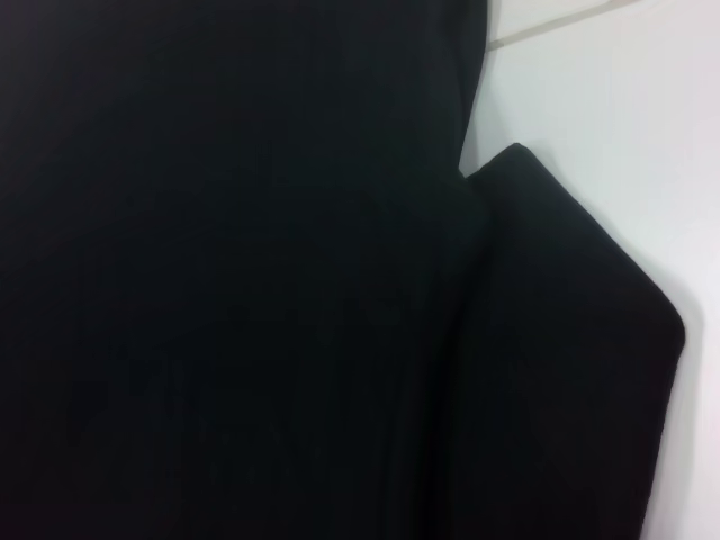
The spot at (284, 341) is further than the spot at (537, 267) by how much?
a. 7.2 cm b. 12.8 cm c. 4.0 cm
c. 4.0 cm
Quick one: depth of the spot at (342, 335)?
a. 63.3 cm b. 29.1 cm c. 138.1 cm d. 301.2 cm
b. 29.1 cm
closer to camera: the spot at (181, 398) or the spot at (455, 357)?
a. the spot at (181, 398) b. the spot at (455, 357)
b. the spot at (455, 357)
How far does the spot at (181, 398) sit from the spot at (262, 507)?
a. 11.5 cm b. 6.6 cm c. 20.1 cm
b. 6.6 cm
